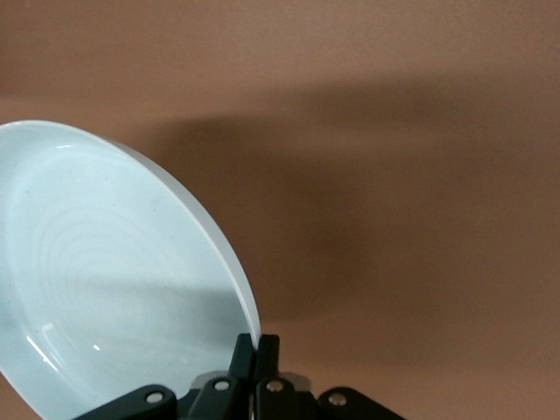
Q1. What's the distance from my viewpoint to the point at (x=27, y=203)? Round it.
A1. 20 cm

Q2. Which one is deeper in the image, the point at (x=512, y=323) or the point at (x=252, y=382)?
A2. the point at (x=512, y=323)

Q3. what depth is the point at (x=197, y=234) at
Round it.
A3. 17 cm

